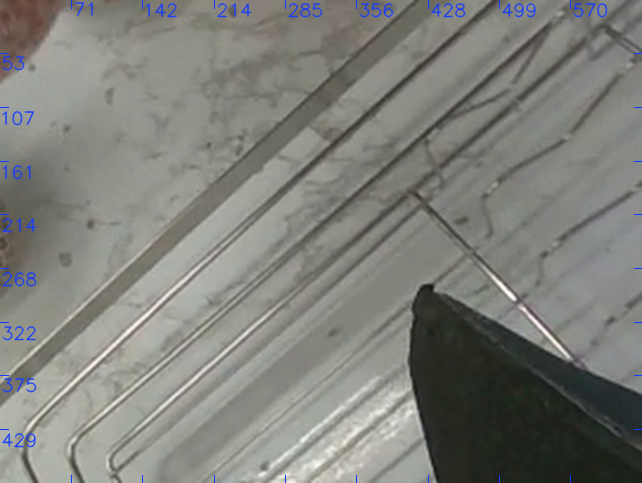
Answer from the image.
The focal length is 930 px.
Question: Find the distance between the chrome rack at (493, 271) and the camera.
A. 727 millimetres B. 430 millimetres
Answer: B

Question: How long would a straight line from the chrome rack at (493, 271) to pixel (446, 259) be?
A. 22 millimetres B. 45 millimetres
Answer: A

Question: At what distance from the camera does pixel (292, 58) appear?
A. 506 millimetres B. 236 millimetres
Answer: A

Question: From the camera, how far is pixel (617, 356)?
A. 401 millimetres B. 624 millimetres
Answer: A

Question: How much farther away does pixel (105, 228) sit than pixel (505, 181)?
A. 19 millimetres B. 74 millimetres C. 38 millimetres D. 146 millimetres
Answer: B

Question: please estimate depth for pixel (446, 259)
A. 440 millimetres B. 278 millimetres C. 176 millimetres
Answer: A

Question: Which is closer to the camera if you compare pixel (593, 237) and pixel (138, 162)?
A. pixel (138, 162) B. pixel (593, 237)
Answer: B

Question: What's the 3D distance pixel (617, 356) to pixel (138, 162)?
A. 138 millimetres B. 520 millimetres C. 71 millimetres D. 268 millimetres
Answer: D

